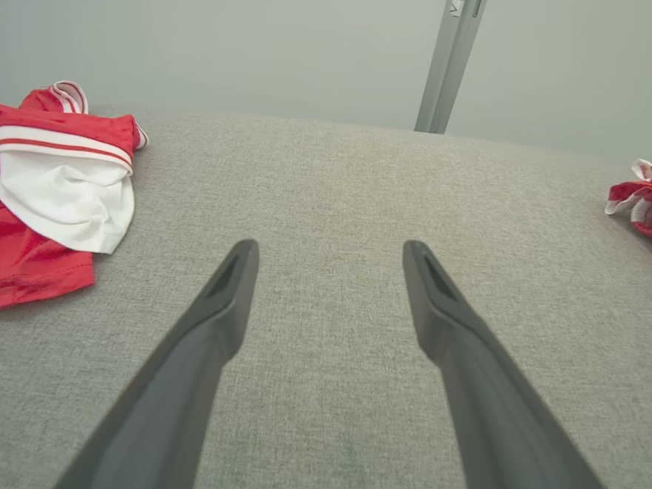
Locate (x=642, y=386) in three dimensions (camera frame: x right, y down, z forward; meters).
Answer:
(0.165, 0.075, 0.188)

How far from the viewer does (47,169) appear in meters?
0.219

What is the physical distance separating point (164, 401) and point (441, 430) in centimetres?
14.0

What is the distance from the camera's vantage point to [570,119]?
2.335 feet

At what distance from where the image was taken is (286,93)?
2.263 feet

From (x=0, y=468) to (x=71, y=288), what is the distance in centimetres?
8.2

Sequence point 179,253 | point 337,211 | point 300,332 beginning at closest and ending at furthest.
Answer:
point 300,332 → point 179,253 → point 337,211

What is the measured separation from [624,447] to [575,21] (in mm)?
705

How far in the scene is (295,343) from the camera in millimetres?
186

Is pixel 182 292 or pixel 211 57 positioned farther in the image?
pixel 211 57

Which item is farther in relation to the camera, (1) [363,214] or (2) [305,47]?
(2) [305,47]

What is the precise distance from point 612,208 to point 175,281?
348mm

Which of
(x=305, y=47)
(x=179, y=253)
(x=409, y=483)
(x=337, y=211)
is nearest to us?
(x=409, y=483)

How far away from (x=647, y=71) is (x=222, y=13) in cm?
77.5

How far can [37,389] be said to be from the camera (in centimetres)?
15.8

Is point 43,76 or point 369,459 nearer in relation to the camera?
point 369,459

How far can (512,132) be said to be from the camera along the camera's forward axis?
0.736 metres

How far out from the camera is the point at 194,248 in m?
0.224

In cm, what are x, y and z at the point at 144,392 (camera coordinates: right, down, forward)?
(-3.2, 2.6, 6.4)

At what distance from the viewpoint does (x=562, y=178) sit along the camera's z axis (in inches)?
13.85

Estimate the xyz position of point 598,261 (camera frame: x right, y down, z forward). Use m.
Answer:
(0.192, 0.012, 0.256)

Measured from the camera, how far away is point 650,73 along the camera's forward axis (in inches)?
25.41

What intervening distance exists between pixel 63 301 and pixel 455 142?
0.380 meters
